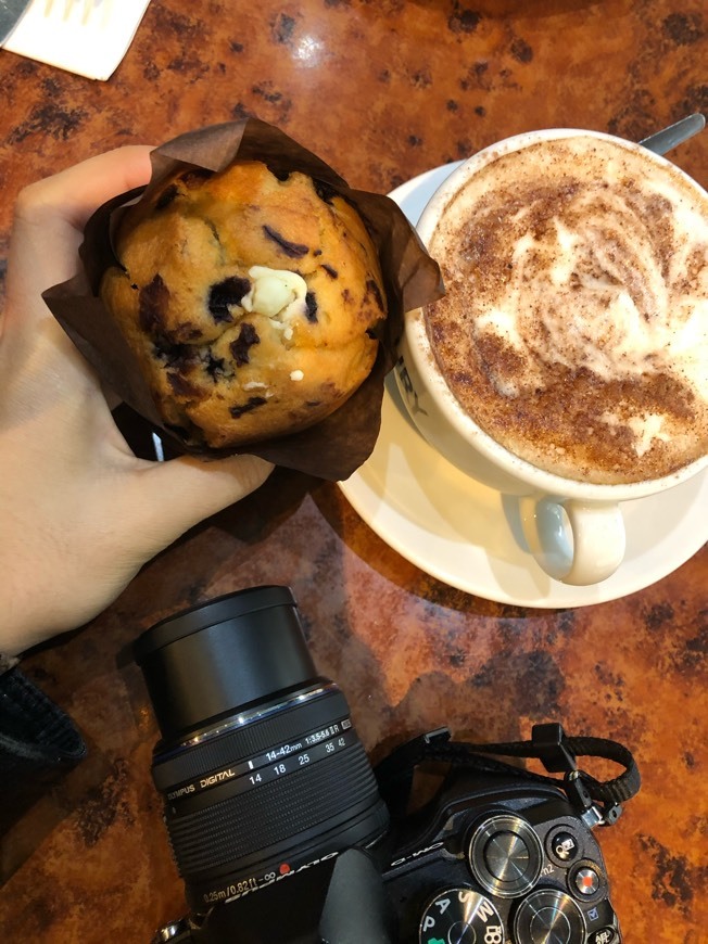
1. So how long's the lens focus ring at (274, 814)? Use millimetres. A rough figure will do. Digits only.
57
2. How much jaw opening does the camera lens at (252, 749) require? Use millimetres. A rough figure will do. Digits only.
54
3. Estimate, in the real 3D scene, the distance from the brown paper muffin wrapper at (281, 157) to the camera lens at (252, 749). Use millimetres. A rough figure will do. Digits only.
155
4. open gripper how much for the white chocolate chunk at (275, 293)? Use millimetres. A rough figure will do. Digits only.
13
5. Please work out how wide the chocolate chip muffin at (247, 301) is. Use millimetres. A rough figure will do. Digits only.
70
